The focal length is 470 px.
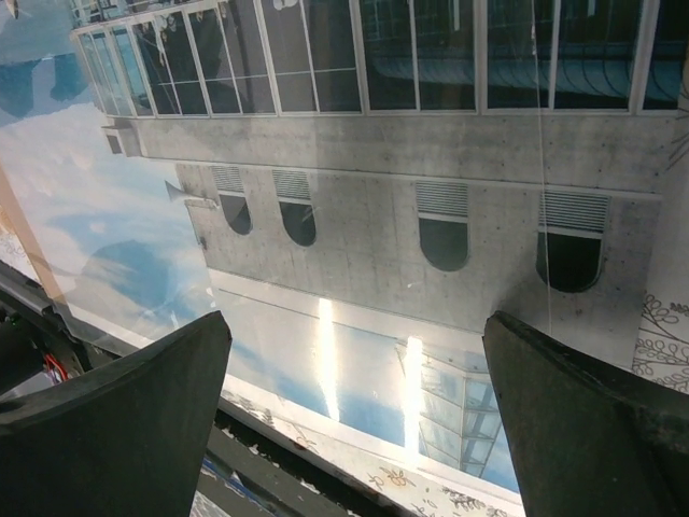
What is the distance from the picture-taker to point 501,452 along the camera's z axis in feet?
0.564

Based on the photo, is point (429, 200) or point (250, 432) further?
point (250, 432)

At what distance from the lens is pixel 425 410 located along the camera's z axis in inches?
7.33

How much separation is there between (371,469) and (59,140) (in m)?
0.249

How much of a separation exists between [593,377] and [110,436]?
0.088m

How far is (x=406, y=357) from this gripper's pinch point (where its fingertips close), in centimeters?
4.0

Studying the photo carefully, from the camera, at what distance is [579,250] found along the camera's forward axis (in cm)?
12.1

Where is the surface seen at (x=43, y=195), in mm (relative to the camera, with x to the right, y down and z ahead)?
(-203, -42, 318)

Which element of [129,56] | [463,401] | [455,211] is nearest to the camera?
[455,211]

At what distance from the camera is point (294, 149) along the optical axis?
16.5cm

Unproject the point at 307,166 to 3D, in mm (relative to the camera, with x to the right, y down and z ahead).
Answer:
(-13, -32, 165)

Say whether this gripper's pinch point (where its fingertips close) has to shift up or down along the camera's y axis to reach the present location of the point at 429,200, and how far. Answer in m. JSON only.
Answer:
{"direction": "up", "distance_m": 0.037}

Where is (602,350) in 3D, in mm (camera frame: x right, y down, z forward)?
(74, 26, 130)

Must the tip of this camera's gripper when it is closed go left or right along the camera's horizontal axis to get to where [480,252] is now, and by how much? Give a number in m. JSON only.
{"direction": "right", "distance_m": 0.037}

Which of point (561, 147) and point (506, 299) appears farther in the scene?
point (506, 299)

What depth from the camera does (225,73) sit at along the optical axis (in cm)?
16.9

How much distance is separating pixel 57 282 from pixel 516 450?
38.7 cm

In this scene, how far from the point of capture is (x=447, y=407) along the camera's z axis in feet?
0.583

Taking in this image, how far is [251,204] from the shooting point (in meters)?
0.193

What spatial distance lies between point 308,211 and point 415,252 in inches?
1.78

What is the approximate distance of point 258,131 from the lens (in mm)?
171

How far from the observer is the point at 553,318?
134 millimetres

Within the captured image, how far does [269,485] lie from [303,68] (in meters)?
0.282

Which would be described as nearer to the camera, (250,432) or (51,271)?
(250,432)

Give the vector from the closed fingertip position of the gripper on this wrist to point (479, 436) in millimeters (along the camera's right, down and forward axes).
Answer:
(48, 48, 26)

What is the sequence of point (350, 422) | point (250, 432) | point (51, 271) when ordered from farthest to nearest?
1. point (51, 271)
2. point (250, 432)
3. point (350, 422)

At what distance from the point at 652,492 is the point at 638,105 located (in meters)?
0.079
